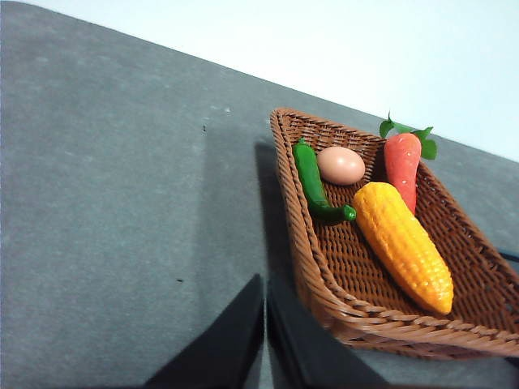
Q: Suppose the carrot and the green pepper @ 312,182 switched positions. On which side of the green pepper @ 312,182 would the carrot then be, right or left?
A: Left
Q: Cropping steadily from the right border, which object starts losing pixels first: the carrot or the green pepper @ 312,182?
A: The carrot
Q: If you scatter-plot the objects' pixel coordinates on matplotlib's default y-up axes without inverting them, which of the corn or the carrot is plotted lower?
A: The carrot
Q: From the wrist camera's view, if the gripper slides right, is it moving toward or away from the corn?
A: Toward
